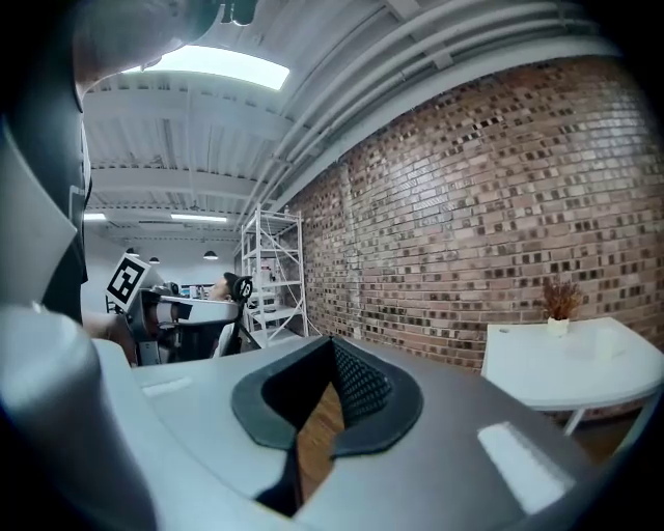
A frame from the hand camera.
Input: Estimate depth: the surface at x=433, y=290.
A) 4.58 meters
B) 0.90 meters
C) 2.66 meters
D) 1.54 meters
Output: B
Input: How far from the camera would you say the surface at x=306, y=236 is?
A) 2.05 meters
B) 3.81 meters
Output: A
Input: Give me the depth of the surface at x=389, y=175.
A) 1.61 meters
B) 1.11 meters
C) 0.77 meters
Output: B
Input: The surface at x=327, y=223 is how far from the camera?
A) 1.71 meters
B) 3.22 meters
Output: A
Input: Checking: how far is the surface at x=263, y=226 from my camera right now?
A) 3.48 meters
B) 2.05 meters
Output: B
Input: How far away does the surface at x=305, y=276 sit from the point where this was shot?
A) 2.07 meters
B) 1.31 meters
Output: A
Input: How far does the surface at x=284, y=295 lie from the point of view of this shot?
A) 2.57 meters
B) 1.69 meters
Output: A
